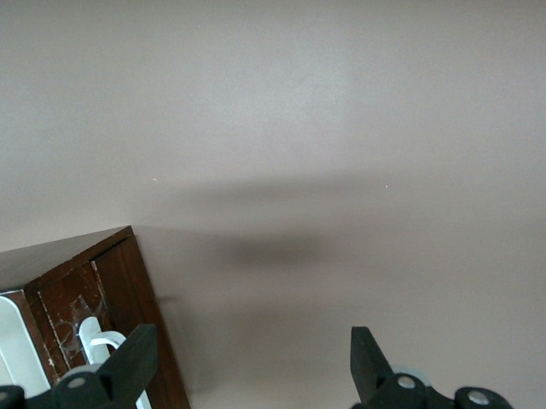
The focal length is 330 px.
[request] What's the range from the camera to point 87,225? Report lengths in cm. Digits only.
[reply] 49.6
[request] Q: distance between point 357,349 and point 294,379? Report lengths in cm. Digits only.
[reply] 47.0
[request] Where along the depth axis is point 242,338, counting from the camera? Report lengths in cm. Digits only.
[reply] 53.3
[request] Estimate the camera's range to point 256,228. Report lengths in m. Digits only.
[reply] 0.491
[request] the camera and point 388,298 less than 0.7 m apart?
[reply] Yes.
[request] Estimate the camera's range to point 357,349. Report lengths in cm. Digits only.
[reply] 13.5
